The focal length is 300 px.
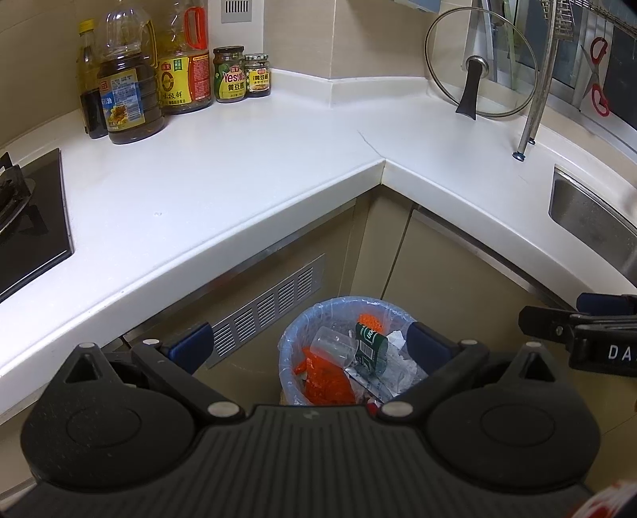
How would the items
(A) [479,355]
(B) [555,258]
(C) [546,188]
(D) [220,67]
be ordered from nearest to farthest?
1. (A) [479,355]
2. (B) [555,258]
3. (C) [546,188]
4. (D) [220,67]

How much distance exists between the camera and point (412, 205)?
0.405 metres

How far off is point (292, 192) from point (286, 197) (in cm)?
1.3

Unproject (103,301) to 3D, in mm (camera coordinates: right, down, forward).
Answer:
(-164, 39, 192)

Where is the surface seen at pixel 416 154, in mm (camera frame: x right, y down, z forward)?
(153, -142, 402)

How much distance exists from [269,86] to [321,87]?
141 mm

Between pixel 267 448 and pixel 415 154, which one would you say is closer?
pixel 267 448

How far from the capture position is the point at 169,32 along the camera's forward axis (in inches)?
15.57

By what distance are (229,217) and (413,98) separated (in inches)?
25.95

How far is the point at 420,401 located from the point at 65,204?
42.6cm

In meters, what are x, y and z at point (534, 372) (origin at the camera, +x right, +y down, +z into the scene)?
(0.071, 0.039, 0.070)

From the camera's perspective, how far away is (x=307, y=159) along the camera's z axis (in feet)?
1.189

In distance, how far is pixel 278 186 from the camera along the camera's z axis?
0.312 m

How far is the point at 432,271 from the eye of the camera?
429mm

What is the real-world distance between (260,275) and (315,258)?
10.1 centimetres

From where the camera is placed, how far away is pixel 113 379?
0.207ft

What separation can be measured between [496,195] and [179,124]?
0.521 m

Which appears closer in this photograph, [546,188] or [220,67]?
[546,188]

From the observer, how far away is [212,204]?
28.6 centimetres

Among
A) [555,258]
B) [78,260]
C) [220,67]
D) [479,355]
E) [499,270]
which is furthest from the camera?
[220,67]

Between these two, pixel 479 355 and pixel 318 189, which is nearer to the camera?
pixel 479 355

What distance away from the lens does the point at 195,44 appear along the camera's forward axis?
17.11 inches

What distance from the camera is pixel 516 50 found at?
1.793 feet
